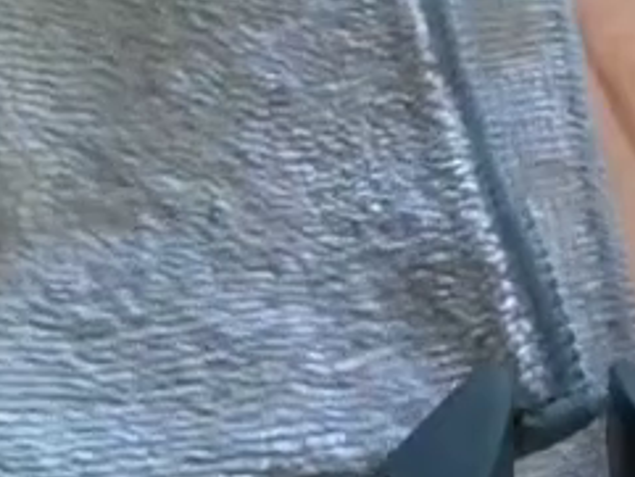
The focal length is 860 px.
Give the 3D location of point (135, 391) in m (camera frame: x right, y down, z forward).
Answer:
(-0.026, 0.022, 0.131)

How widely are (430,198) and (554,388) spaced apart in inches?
1.39

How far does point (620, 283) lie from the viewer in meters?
0.130

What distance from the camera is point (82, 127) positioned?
0.143m

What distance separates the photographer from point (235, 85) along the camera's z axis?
0.471 feet

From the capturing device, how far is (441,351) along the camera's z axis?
0.128 metres

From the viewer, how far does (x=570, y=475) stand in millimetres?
121

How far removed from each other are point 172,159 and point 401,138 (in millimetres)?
36

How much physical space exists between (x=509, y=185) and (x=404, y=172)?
0.017 m

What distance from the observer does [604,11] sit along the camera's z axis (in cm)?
14.7

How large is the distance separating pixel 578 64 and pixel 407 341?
5.6 centimetres

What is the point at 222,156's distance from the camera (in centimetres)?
14.0

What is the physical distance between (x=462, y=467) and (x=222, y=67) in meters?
0.090

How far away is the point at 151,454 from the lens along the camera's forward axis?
127 mm

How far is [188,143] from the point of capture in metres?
0.141

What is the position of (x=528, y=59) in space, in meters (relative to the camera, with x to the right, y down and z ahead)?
(0.036, -0.030, 0.141)

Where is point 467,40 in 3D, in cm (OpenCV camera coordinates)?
(2.5, -3.3, 14.2)
